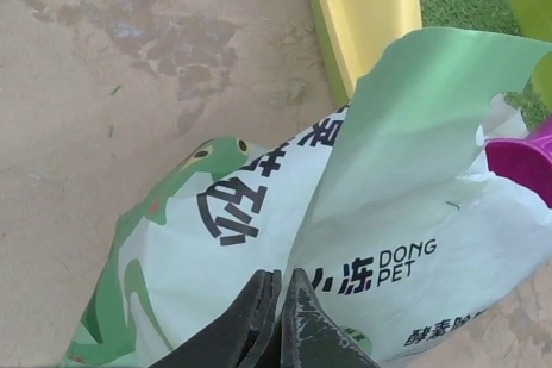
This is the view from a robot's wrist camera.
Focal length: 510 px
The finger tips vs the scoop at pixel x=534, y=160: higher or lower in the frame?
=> lower
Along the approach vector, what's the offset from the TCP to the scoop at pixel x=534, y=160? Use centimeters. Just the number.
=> 7.9
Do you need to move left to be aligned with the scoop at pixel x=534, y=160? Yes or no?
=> no
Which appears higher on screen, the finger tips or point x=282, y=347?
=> the finger tips
